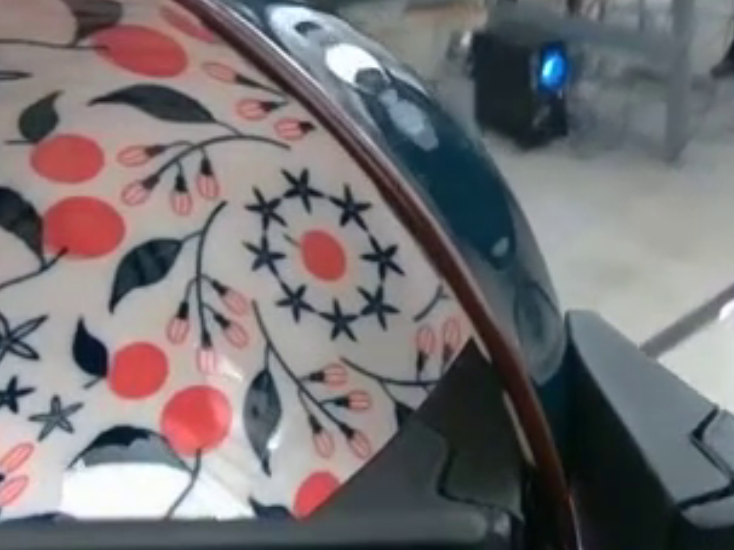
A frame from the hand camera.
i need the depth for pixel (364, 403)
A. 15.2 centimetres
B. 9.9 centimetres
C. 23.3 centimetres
A
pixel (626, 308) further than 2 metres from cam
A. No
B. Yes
B
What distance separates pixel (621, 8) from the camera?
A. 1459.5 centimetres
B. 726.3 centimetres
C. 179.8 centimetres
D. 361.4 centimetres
D
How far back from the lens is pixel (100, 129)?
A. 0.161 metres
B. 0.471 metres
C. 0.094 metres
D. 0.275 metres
A
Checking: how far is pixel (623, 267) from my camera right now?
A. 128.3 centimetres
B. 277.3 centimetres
B
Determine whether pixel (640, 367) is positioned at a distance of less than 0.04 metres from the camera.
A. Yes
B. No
B
